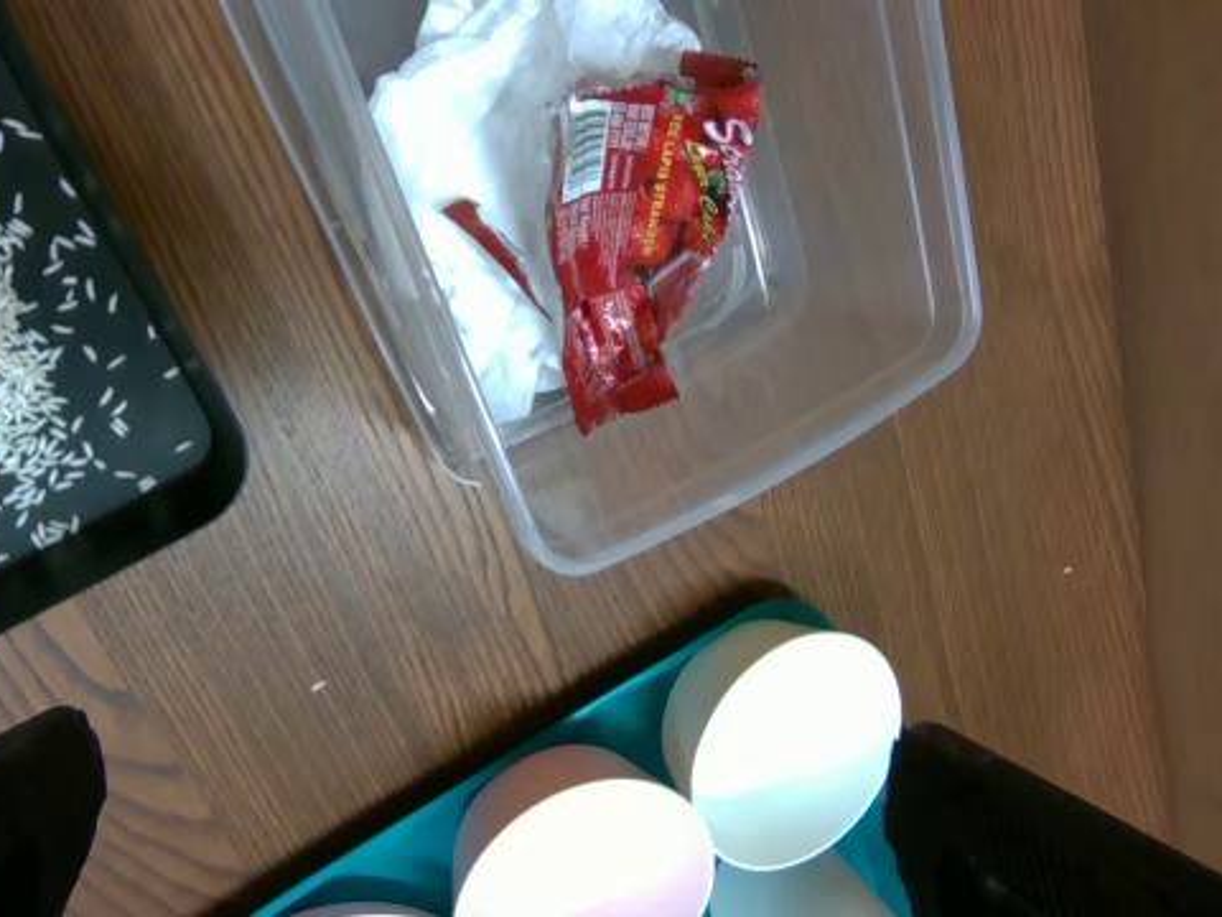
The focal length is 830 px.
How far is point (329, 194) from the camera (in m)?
0.302
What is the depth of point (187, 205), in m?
0.285
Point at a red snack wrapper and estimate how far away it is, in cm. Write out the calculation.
Position in the image: (655, 138)
Opposite edges: (629, 410), (662, 81)
Size in the image = √((662 − 629)² + (410 − 81)²) = 331 px
Actual size ≈ 11.8 cm
Distance = focal length × actual size ÷ size in the image = 830 × 11.8 ÷ 331 = 29.6 cm
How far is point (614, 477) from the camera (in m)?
0.328
